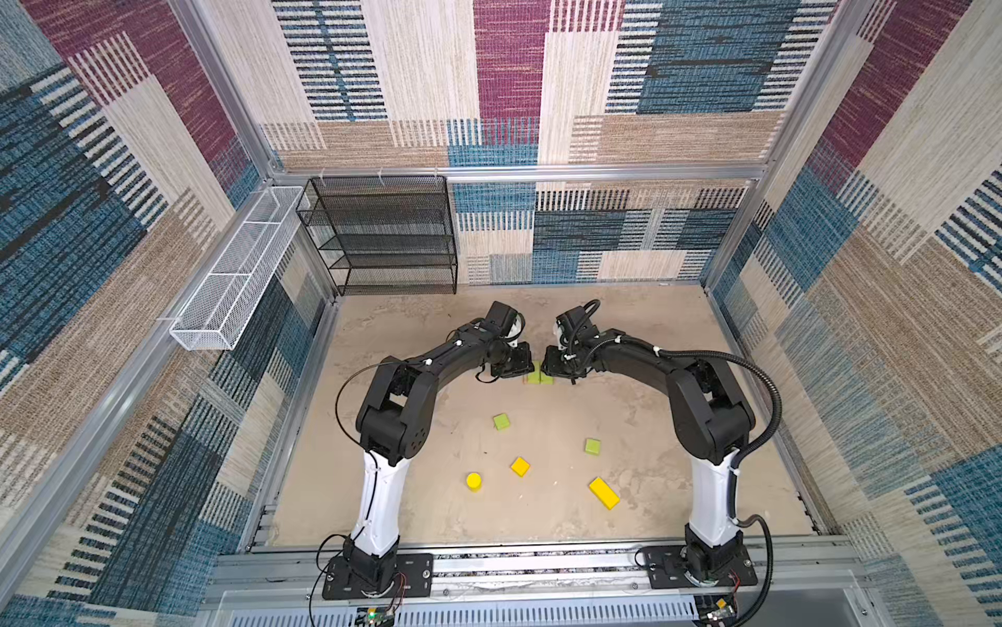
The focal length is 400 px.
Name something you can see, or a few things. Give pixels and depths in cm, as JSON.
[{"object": "small yellow square block", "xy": [520, 466], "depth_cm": 87.3}, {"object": "yellow cylinder block", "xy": [475, 482], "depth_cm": 83.5}, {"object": "aluminium front rail", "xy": [820, 583], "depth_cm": 73.9}, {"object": "long yellow block", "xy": [598, 487], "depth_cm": 84.6}, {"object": "black wire shelf rack", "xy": [375, 236], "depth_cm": 112.6}, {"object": "white wire mesh basket", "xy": [225, 294], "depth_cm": 75.3}]
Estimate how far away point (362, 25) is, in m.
0.728
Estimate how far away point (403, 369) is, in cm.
59.3
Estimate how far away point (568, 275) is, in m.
1.257
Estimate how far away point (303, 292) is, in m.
1.127
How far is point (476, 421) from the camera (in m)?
0.947
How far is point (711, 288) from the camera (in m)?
1.255
